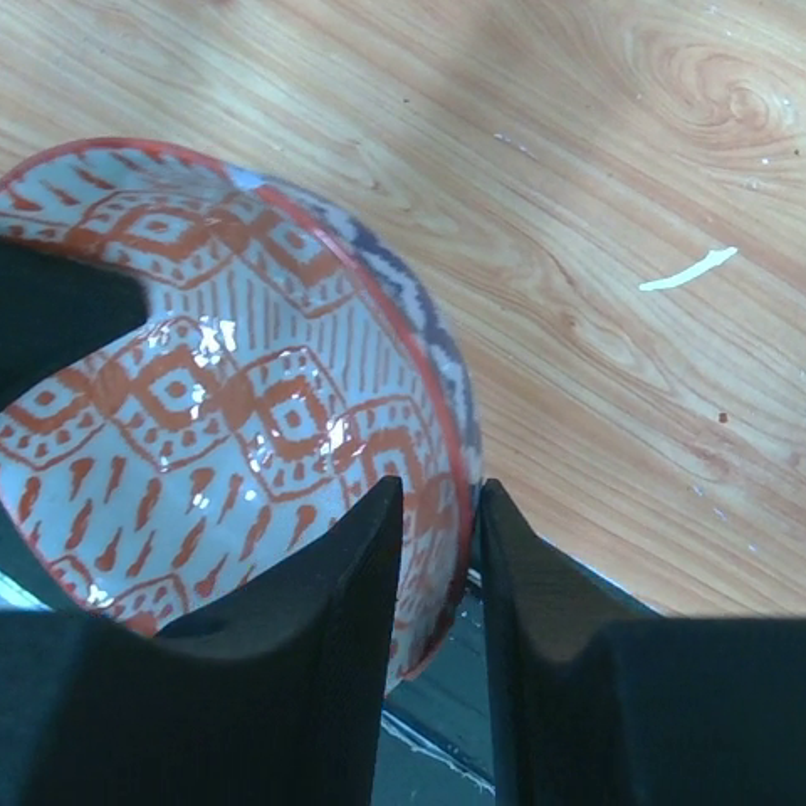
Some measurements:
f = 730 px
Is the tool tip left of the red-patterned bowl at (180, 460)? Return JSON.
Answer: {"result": false}
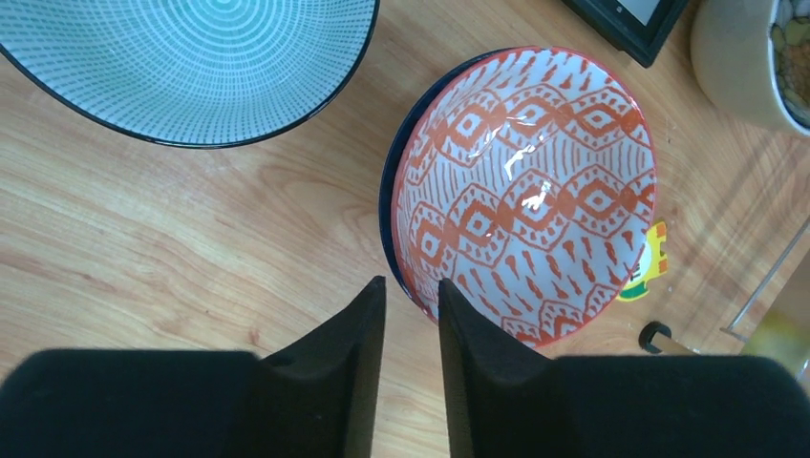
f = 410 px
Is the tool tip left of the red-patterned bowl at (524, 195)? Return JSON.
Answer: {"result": true}
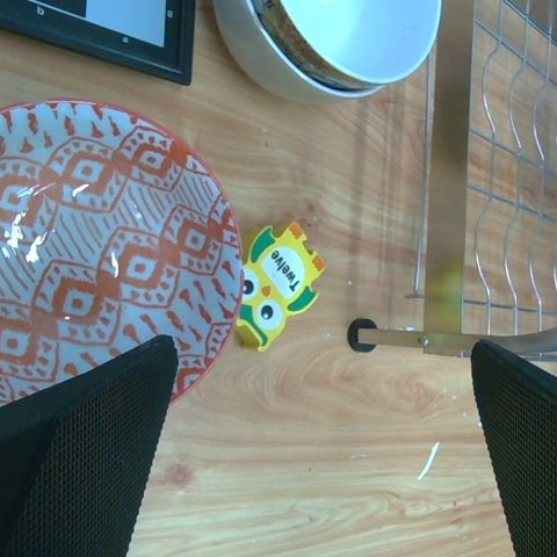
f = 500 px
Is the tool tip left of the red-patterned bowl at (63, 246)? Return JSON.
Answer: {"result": false}
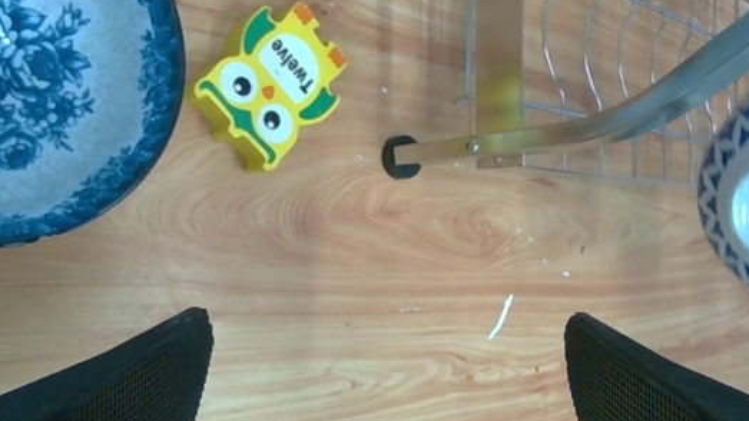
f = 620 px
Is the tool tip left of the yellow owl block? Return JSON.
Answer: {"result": false}
